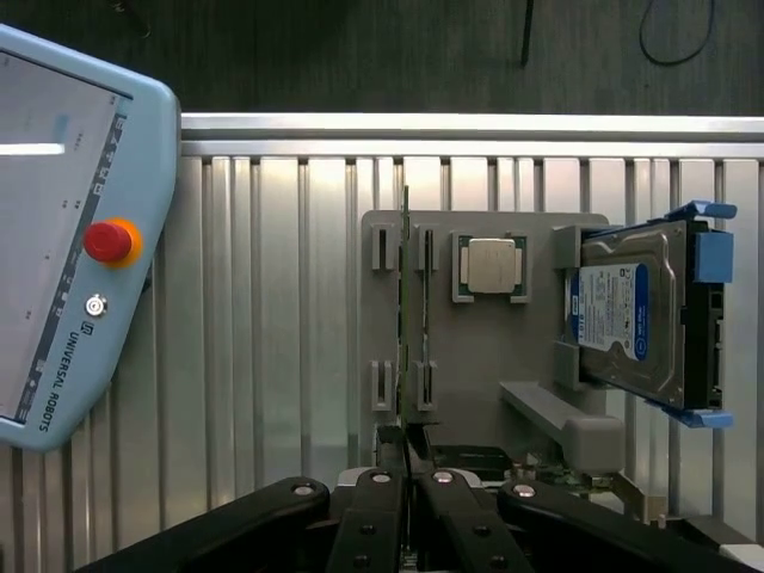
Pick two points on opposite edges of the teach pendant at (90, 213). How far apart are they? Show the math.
Physical size ~ 26.5 cm
Endpoints: (90, 56), (90, 408)
Size in pixels = 408 - 56 = 352 px
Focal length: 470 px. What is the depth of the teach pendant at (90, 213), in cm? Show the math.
Depth = focal length * physical size / size in pixels = 470 * 26.5 / 352 = 35.4 cm
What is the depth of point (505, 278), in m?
0.38
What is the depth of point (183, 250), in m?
0.39
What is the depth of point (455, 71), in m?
1.26
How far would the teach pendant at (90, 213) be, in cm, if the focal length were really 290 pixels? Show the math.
Depth = focal length * physical size / size in pixels = 290 * 26.5 / 352 = 21.8 cm
